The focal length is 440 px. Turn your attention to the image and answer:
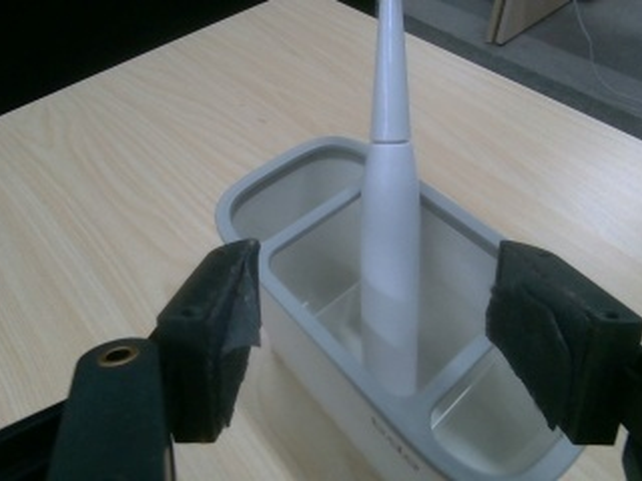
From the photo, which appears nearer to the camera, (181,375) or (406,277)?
(181,375)

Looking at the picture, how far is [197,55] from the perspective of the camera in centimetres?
46.6

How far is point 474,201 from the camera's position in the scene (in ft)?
1.04

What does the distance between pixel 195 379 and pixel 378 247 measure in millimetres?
113

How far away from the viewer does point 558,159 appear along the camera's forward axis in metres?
0.33

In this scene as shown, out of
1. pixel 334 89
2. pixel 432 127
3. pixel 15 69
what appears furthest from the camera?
pixel 15 69

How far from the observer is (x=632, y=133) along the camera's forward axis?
3.720 ft

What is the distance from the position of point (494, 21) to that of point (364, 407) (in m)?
1.52

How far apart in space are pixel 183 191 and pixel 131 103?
0.14 meters

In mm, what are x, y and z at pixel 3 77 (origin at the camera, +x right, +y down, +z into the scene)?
(-331, -171, 462)

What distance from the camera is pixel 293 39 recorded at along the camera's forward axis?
18.62 inches

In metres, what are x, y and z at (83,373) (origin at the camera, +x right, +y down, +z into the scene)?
(-0.033, 0.019, 0.062)

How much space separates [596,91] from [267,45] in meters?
1.18

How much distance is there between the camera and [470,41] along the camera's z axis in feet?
4.71

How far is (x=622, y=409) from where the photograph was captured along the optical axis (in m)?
0.07

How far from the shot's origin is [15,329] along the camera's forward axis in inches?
11.06

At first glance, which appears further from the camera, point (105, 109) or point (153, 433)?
point (105, 109)
